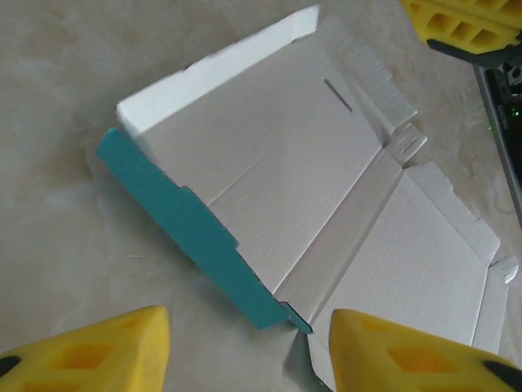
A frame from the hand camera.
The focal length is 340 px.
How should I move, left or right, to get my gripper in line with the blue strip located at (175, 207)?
left
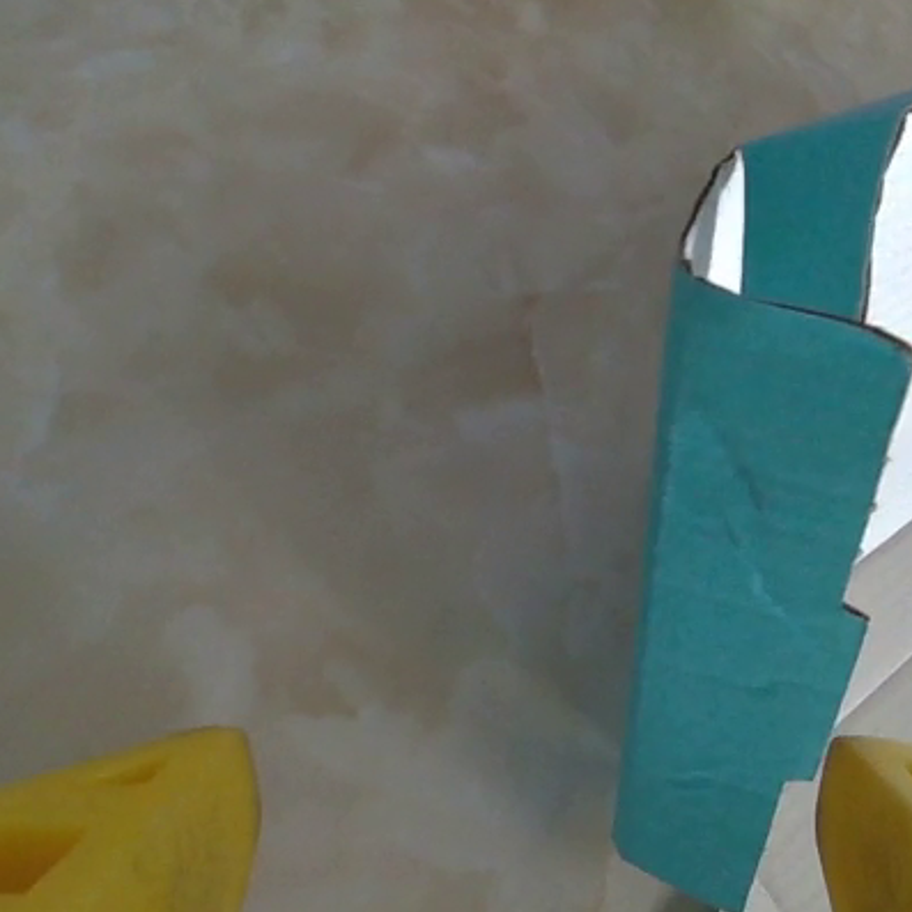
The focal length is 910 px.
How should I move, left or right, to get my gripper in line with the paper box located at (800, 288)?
right
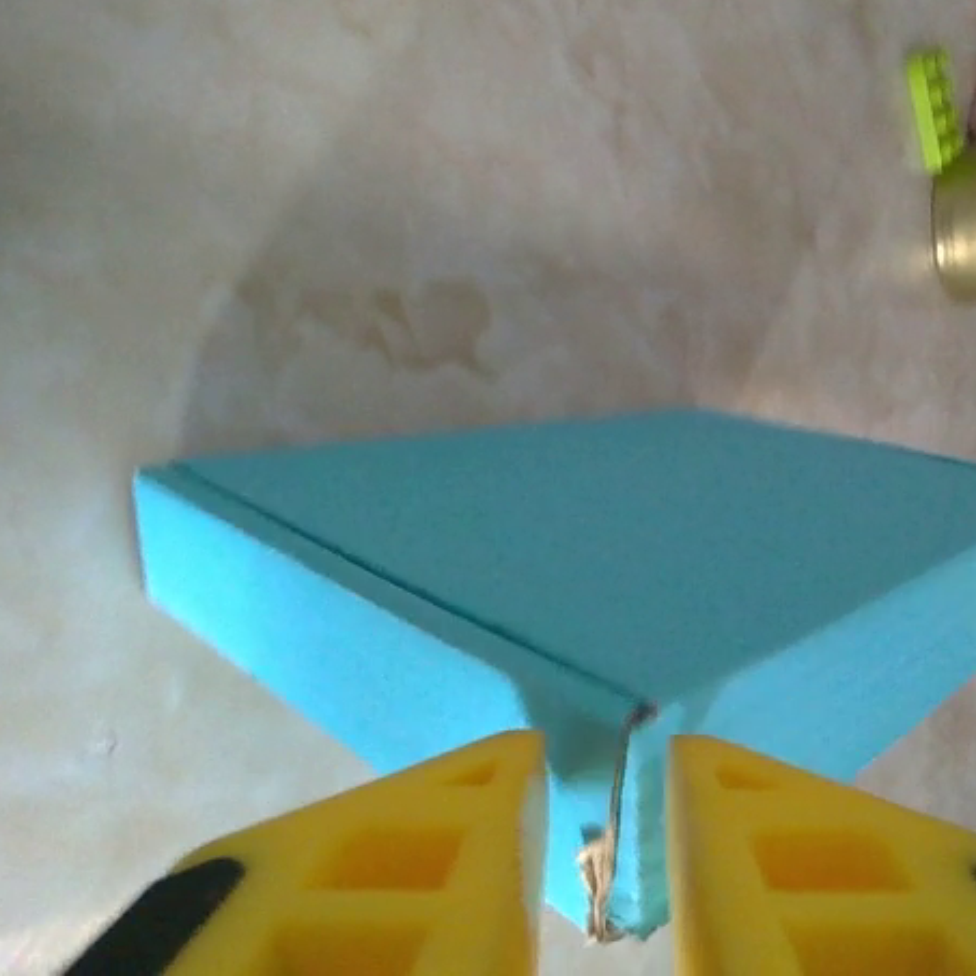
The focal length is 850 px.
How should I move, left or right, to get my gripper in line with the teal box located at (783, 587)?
right
